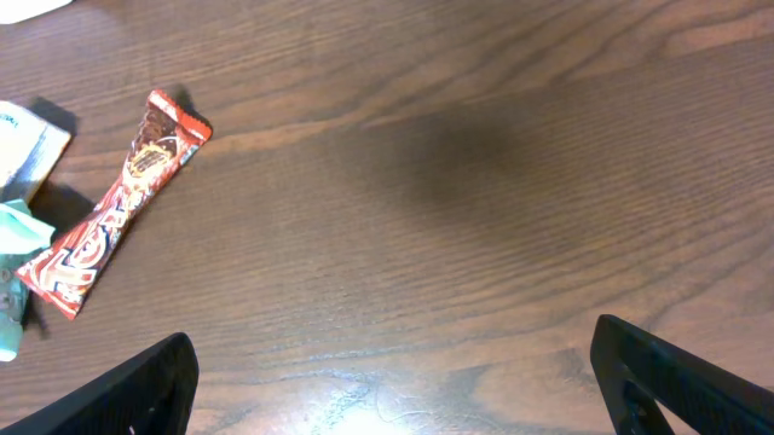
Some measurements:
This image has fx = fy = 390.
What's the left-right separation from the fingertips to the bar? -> 19.8 cm left, roughly.
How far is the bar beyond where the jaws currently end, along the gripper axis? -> Around 18.6 cm forward.
